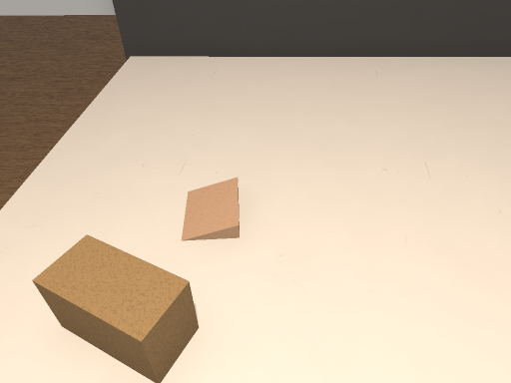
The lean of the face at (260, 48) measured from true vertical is 0°.
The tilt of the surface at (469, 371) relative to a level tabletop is 0°.
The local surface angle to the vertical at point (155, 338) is 0°.
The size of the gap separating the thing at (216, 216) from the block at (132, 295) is 0.081 metres.
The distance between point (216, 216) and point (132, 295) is 0.167 metres.
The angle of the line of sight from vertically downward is 50°.
